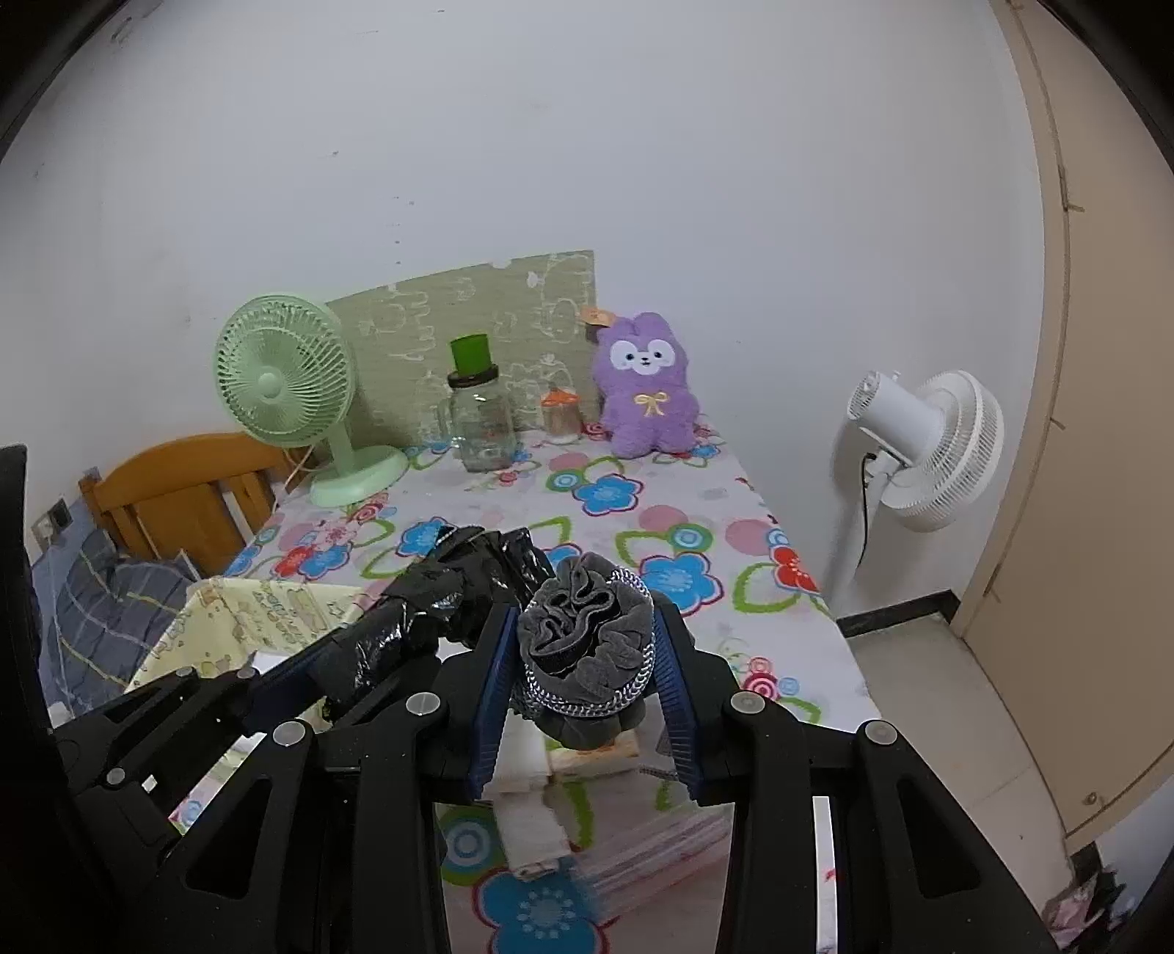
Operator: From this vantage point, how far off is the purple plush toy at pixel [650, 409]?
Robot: 23.1 inches
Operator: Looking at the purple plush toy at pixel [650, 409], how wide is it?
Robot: 4.7 inches
